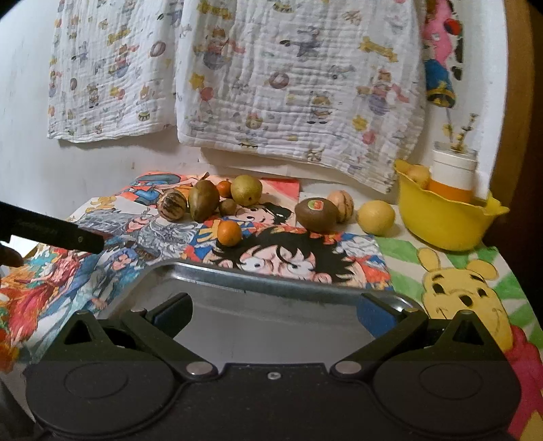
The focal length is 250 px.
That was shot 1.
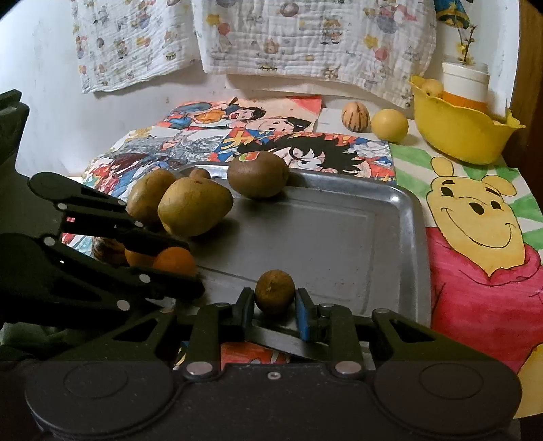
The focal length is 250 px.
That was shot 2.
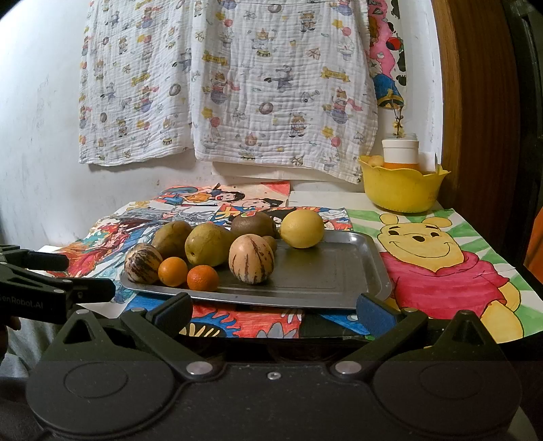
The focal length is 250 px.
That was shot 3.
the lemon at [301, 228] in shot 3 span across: 6 cm
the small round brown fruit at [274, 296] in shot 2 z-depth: 14 cm
